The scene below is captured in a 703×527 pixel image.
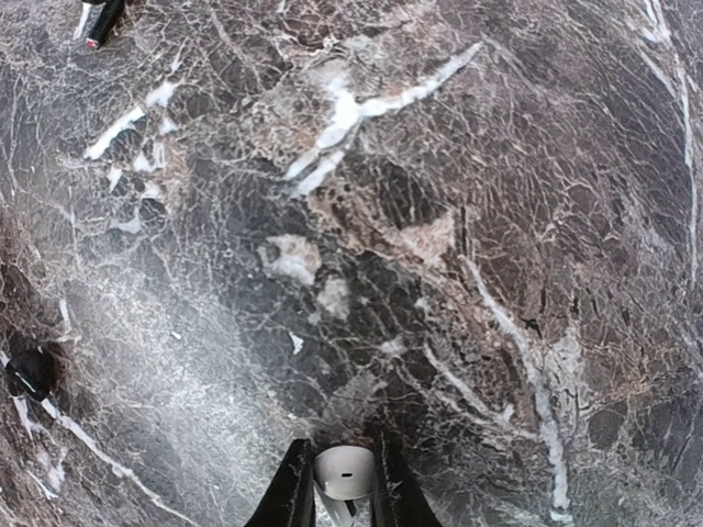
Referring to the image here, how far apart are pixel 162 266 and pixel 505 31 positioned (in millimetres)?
125

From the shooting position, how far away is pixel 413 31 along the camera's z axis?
0.310 ft

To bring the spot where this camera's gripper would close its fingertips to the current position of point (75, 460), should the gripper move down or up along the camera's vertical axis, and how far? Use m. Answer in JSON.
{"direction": "down", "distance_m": 0.022}

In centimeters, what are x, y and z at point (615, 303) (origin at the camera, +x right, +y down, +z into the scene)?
(8.2, 1.2, 9.2)

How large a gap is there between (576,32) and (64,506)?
0.866ft

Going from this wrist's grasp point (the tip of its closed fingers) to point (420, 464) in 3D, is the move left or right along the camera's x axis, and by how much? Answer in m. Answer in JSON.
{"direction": "right", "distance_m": 0.022}

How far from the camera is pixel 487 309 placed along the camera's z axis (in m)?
0.10

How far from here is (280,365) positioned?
9.8 cm

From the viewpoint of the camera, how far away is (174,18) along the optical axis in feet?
0.33

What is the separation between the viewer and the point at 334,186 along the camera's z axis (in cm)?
9.7

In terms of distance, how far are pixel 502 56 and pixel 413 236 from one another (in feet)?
0.20

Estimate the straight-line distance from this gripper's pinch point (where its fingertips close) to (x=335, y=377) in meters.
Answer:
0.02

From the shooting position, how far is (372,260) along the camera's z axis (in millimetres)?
96

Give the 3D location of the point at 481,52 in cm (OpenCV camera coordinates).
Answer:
(4.1, -6.2, 9.3)

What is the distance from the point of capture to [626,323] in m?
0.09

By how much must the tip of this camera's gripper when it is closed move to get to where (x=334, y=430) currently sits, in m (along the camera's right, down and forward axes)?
(-0.002, -0.006, 0.004)

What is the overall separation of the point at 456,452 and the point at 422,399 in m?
0.02

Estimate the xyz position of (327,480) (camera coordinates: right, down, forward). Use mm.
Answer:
(-3, 46, 71)

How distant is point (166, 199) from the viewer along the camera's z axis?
0.327 feet

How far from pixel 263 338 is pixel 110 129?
83 millimetres

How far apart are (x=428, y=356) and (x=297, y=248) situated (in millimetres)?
45

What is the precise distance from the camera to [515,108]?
3.66 inches
